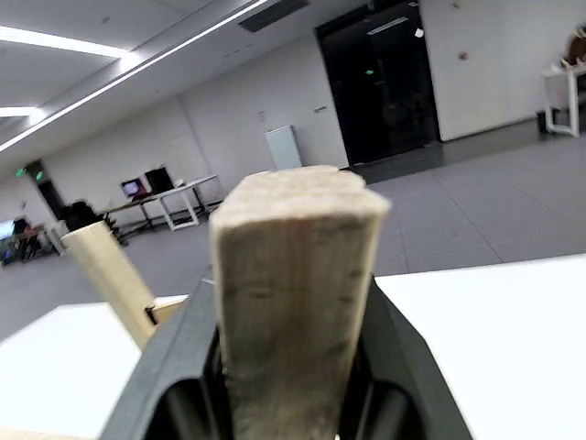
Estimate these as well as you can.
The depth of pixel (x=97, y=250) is 21.6 centimeters.
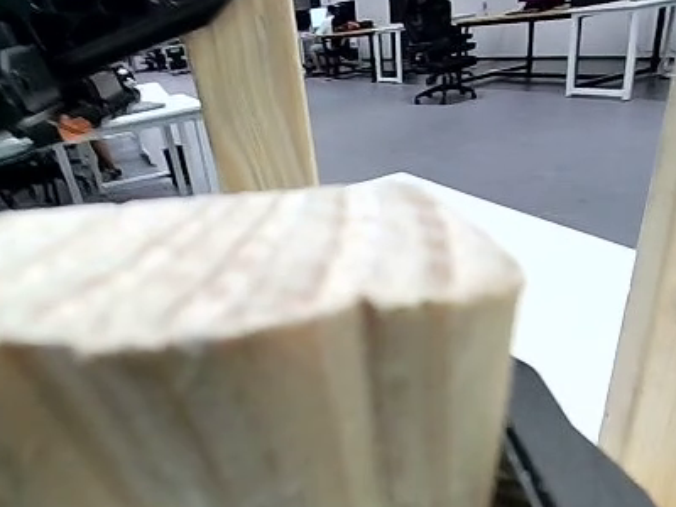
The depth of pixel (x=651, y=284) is 20.4 centimeters.
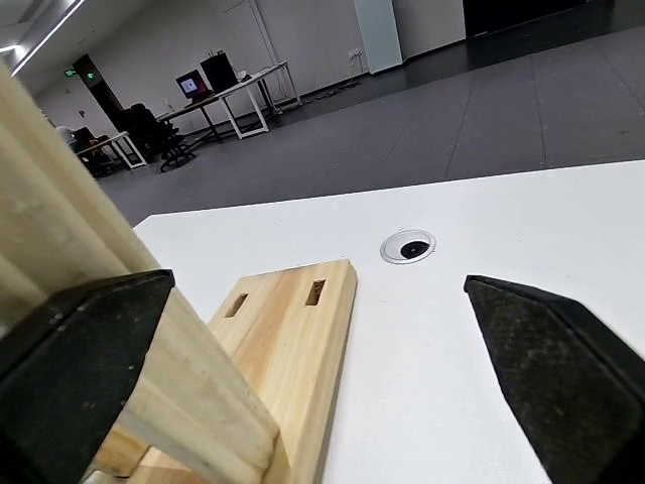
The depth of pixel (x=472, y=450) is 17.2 centimeters.
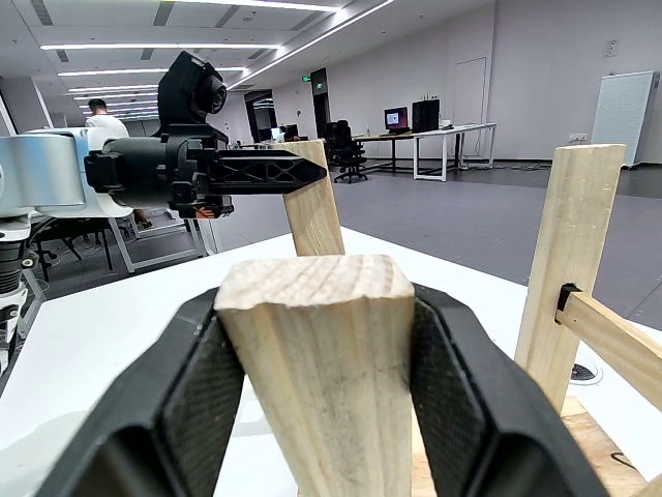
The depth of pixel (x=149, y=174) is 21.2 centimeters.
